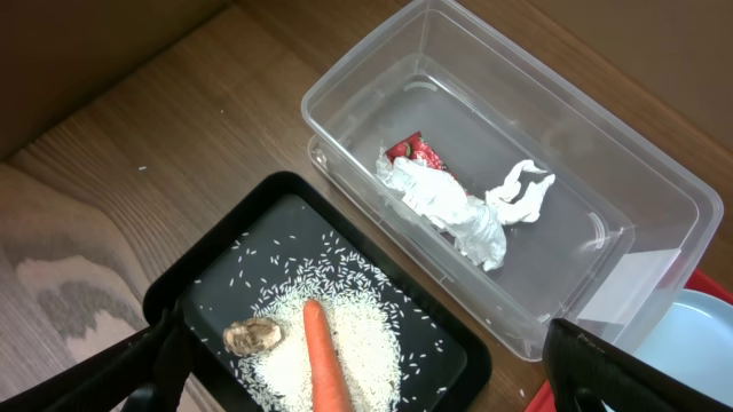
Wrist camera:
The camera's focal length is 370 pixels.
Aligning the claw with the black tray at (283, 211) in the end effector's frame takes 8.8 cm to the left and 10.4 cm down.
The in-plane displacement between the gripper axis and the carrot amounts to 3.6 cm to the left and 20.5 cm down.
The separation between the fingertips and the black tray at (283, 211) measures 31.0 cm.
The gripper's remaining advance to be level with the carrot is 14.7 cm.
